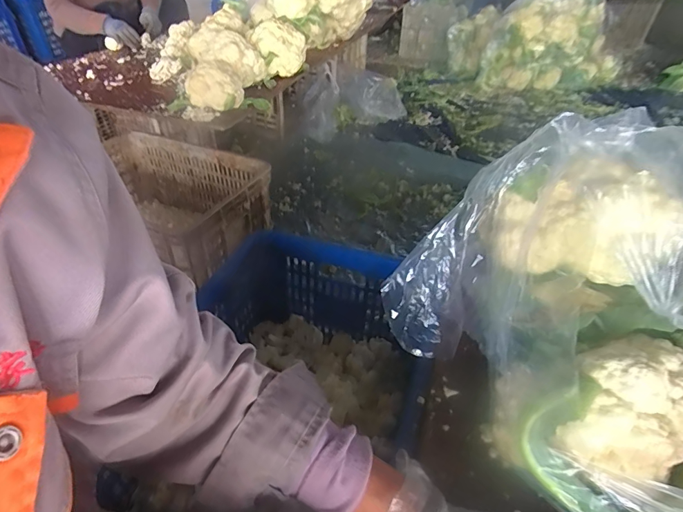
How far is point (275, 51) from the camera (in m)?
1.211
